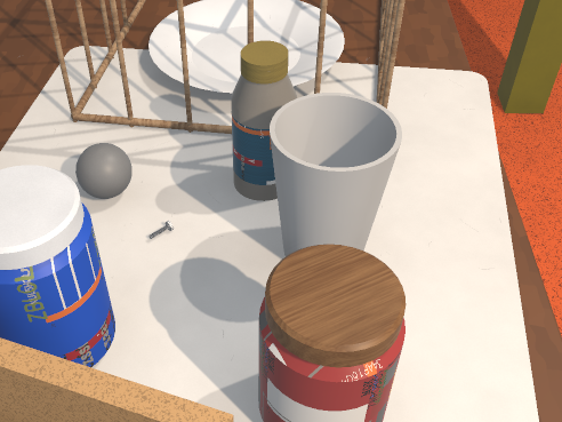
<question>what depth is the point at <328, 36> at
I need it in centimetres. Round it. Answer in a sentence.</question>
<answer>That's 62 cm.</answer>
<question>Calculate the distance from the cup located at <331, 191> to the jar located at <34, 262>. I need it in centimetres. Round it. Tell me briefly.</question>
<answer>About 16 cm apart.</answer>
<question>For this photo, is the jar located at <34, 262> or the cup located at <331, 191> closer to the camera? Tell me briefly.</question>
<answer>the jar</answer>
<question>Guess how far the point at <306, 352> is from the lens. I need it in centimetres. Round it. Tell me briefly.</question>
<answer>Maybe 28 cm.</answer>
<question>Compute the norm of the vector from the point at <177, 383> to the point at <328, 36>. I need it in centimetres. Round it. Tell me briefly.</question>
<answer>Around 37 cm.</answer>
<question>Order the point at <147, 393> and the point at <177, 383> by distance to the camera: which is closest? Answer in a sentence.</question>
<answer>That would be the point at <147, 393>.</answer>
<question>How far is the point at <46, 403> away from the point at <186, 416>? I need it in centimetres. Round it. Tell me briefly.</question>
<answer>Around 7 cm, point to point.</answer>
